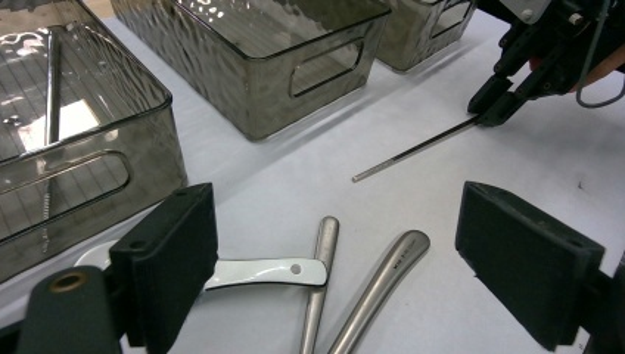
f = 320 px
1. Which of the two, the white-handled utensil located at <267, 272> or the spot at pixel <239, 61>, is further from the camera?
The spot at pixel <239, 61>
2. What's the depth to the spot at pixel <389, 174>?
25.9 cm
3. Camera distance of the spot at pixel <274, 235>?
21.2 cm
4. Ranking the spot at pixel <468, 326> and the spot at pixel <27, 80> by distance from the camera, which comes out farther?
The spot at pixel <27, 80>
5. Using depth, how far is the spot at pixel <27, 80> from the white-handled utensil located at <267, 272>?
27.0 cm
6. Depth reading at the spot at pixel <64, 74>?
27.9 cm
